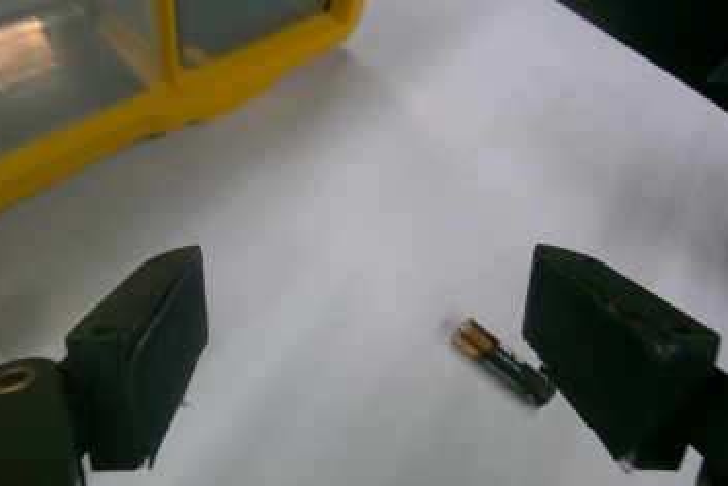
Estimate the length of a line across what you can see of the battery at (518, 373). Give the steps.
Physical span ≈ 5.0 cm
Edges: (460, 329), (551, 399)
Span in the image = √((551 − 460)² + (399 − 329)²) = 115 px
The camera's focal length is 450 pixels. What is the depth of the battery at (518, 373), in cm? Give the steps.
Depth = focal length × physical span / span in the image = 450 × 5.0 / 115 = 19.6 cm
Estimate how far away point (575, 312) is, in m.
0.08
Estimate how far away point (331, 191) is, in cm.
24.2
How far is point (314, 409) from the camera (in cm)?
18.5
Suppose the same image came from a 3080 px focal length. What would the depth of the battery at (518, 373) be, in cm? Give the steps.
Depth = focal length × physical span / span in the image = 3080 × 5.0 / 115 = 133.9 cm
